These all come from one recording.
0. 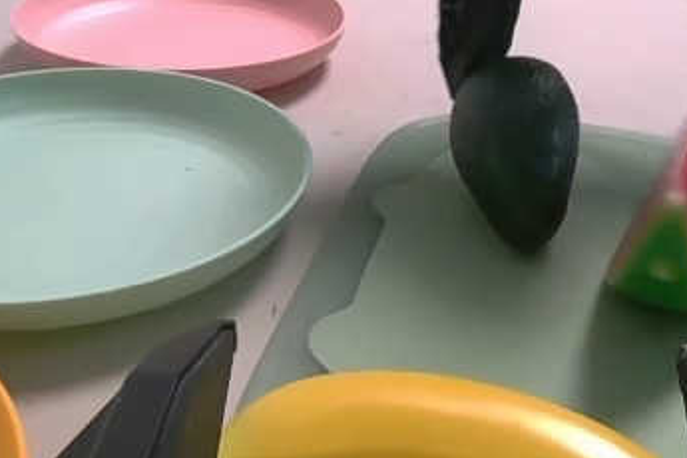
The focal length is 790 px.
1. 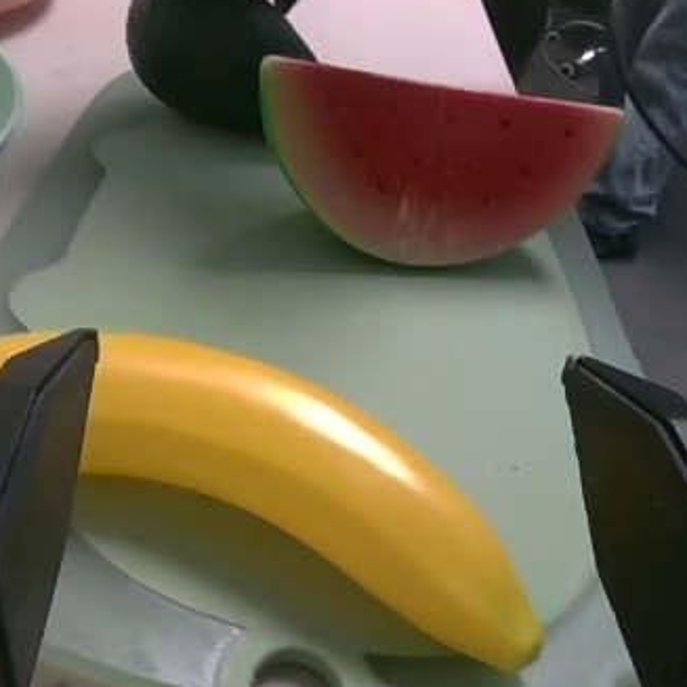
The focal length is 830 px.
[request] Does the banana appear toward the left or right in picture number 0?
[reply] right
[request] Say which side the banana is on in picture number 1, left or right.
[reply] left
